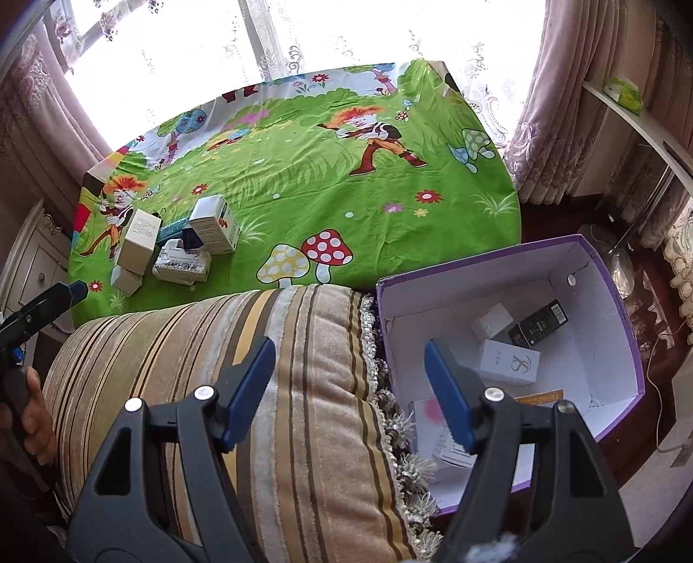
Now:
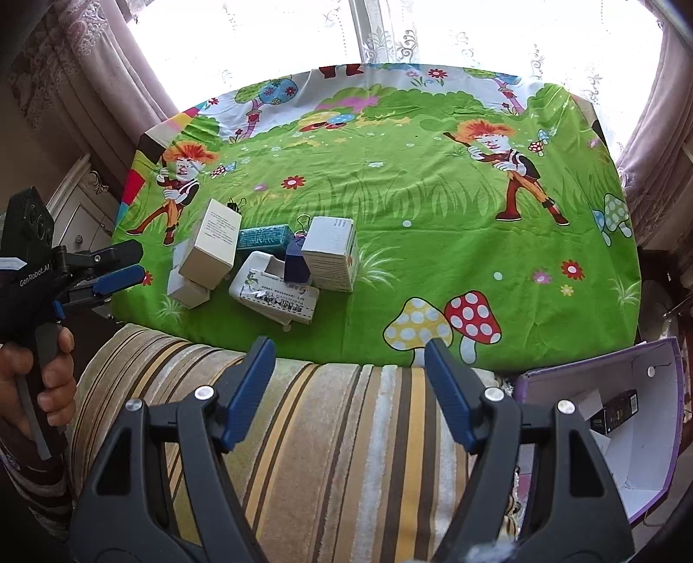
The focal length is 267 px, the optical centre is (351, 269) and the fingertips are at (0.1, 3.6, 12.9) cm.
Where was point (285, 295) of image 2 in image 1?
[185, 259]
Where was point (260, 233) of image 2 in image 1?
[172, 226]
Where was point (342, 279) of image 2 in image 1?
[222, 240]
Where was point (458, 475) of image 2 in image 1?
[283, 343]
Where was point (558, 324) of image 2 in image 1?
[414, 240]
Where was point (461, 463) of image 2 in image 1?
[288, 333]
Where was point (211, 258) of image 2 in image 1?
[136, 246]
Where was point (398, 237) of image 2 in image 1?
[270, 206]
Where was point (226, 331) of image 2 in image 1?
[151, 303]
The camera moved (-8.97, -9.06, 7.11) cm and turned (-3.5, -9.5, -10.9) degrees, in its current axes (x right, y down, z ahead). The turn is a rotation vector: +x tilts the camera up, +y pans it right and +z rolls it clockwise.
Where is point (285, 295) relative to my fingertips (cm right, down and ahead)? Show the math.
Match in image 1: (185, 259)
Lens distortion: too large to triangulate
Estimated depth ≈ 25.0 cm
Right of the camera = (x - centre x) × depth / focal length = (285 - 351) × 25.0 / 267 = -6.2 cm
Down from the camera = (y - centre y) × depth / focal length = (295 - 269) × 25.0 / 267 = 2.4 cm
From the fingertips = (right, down, depth) - fingertips = (-6.2, 2.4, 25.0) - (0.1, 3.6, 12.9) = (-6.3, -1.2, 12.1) cm
Between the fingers? no
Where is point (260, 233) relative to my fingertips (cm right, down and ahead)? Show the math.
Match in image 1: (172, 226)
Lens distortion: too large to triangulate
Estimated depth ≈ 30.3 cm
Right of the camera ≈ -10.8 cm
Down from the camera ≈ -4.2 cm
From the fingertips = (right, down, depth) - fingertips = (-10.8, -4.2, 30.3) - (0.1, 3.6, 12.9) = (-10.9, -7.8, 17.4) cm
Between the fingers? no
